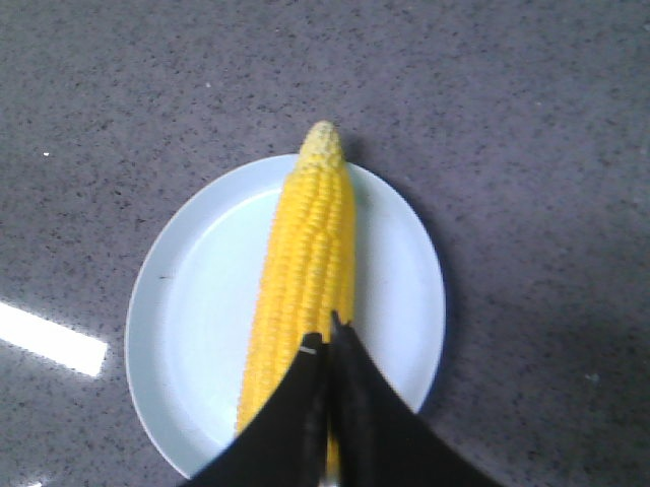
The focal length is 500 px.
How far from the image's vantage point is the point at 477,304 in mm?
253

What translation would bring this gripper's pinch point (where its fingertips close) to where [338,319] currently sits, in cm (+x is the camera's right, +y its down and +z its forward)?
(0.5, 0.9, 11.6)

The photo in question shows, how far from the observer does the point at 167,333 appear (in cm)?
29.8

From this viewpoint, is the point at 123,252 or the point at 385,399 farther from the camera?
the point at 123,252

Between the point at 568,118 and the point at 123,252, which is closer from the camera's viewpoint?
the point at 568,118

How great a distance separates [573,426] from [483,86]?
182 millimetres

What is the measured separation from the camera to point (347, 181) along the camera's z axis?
258 mm

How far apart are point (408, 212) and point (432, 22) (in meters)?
0.13

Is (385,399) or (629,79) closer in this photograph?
(385,399)

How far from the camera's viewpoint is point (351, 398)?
0.274 feet

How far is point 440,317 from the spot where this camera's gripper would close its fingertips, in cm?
13.4

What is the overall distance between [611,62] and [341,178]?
0.16 m

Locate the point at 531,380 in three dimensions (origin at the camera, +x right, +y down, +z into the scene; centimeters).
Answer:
(9.8, 7.0, 23.5)

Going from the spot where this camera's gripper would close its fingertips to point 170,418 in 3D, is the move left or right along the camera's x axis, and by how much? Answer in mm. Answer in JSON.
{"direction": "left", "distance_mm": 86}

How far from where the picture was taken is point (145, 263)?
0.30 meters

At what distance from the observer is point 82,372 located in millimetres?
321

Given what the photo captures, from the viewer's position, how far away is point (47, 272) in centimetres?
35.7

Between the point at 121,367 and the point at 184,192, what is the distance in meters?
0.12

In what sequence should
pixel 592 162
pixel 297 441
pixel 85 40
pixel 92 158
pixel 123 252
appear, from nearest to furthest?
pixel 297 441, pixel 592 162, pixel 123 252, pixel 92 158, pixel 85 40

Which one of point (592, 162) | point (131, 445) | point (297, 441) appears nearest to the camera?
point (297, 441)

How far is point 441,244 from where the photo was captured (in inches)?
10.56

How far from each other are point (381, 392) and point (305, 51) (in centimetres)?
29.5

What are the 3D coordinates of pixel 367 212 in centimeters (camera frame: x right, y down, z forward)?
(2.6, -1.1, 28.2)

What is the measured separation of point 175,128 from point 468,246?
220 millimetres

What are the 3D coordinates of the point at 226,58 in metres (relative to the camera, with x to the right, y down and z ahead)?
(-0.068, -0.125, 0.361)

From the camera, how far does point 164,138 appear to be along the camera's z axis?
358 mm

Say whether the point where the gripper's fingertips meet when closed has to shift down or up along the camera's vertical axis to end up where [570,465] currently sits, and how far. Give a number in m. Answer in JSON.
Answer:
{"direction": "down", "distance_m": 0.070}
